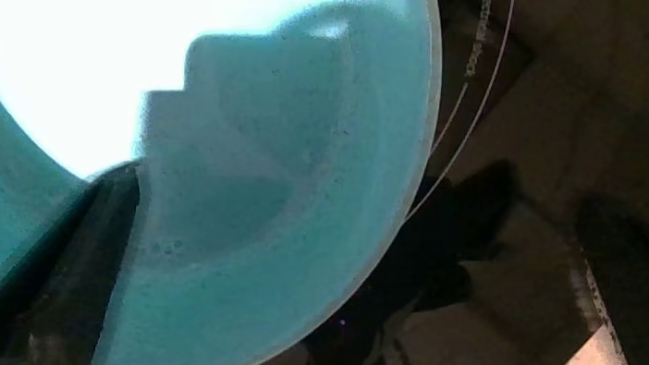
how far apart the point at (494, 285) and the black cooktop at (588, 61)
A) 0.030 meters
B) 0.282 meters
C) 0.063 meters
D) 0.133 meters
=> C
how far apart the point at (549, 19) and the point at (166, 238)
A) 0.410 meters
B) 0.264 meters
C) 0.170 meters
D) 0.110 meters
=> D
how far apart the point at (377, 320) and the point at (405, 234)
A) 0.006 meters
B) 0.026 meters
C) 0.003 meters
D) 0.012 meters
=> B
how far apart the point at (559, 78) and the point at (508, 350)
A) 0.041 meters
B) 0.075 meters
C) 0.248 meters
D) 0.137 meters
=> B
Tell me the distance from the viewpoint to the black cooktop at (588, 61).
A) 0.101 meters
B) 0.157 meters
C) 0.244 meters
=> B
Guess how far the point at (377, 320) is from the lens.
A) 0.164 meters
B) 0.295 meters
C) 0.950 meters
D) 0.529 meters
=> A
